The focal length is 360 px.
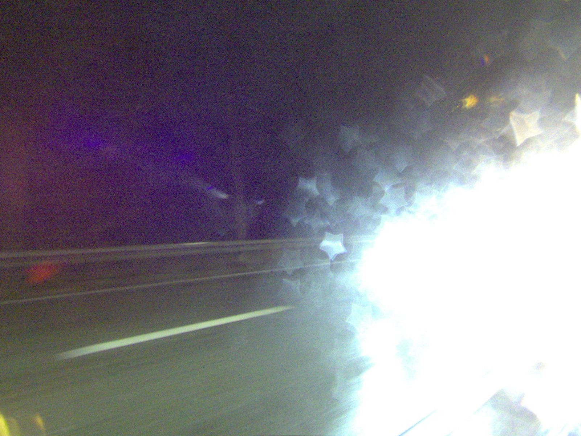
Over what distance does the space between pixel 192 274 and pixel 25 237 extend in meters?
5.36

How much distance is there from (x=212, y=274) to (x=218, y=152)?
19849 mm

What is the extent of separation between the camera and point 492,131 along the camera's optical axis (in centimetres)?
3019

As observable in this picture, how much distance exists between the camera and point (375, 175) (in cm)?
4071

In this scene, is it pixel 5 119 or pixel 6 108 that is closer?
pixel 6 108

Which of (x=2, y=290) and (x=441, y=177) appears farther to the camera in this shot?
(x=441, y=177)

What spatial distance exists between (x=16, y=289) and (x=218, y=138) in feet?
67.4

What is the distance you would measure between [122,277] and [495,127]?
31077 mm

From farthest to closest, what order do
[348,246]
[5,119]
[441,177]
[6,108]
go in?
1. [441,177]
2. [348,246]
3. [5,119]
4. [6,108]

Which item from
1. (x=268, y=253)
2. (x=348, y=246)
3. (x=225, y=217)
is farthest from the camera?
(x=225, y=217)

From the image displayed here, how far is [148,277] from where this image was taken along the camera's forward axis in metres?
8.59

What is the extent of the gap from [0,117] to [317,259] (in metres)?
9.75

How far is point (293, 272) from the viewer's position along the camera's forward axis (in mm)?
9702

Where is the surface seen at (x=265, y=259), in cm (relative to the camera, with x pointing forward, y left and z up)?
(1207, 85, -133)

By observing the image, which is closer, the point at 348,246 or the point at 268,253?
the point at 268,253

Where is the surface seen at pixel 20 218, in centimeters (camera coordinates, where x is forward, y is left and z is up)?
(1069, 800, -1)

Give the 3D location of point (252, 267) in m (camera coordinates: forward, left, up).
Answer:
(9.84, 1.04, -1.31)

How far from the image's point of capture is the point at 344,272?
9768 mm

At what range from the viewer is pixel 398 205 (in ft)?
72.8

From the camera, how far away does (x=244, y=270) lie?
9589mm

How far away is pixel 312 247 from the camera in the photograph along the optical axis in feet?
45.2

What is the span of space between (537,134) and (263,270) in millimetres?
25262

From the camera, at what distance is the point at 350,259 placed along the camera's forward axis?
1228 centimetres
